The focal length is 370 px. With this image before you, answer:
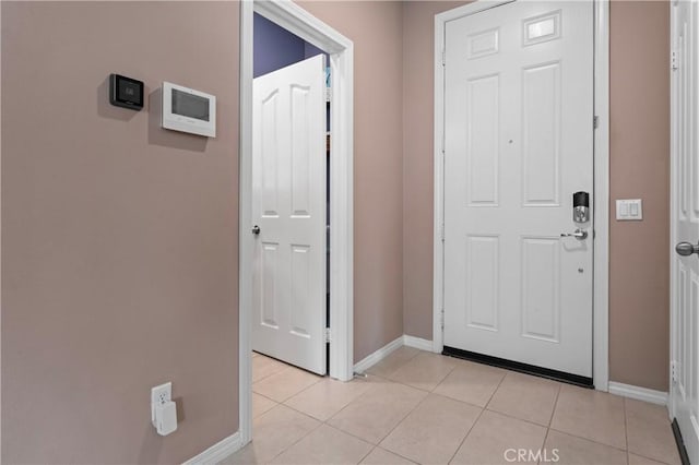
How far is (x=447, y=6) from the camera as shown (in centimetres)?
258

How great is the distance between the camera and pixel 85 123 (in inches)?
44.5

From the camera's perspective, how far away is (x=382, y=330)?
8.61ft

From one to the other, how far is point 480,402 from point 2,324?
199 centimetres

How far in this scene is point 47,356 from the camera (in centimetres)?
107

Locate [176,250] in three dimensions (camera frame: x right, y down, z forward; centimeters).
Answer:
(-63, 7, 137)

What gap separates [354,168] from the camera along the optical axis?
7.57ft

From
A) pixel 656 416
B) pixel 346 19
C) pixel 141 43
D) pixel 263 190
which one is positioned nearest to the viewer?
pixel 141 43

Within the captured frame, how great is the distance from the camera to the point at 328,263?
2316mm

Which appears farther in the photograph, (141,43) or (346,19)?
(346,19)

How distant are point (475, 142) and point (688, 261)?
1.36 meters

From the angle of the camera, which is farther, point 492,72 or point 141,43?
point 492,72

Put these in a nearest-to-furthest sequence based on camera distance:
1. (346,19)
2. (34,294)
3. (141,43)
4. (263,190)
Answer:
(34,294) < (141,43) < (346,19) < (263,190)

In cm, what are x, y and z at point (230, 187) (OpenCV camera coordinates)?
(-49, -19, 156)

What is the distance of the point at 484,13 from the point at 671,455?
2.56 metres

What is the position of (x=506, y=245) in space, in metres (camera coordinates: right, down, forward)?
(1.00, 0.08, 2.40)

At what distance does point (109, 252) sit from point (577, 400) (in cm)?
229

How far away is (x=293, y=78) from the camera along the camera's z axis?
7.88ft

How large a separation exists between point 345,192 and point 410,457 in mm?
1371

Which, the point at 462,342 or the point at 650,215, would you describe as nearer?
the point at 650,215

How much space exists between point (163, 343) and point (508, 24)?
2605 mm

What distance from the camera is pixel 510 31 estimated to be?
236cm

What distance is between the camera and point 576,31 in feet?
7.00
